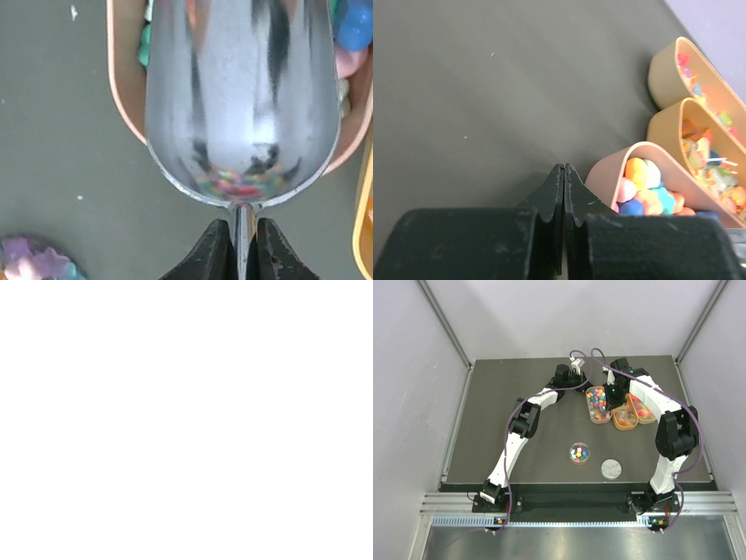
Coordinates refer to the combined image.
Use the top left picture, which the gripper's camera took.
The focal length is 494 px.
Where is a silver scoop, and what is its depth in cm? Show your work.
Location: (239, 93)
Opposite edges: (146, 131), (338, 131)
Size in the image = 338 - 146 = 192 px
Physical size ≈ 4.5 cm
Depth = focal length × physical size / size in the image = 494 × 4.5 / 192 = 11.6 cm
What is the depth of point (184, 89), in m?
0.110
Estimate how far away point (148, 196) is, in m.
0.272
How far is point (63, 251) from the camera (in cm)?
30.7
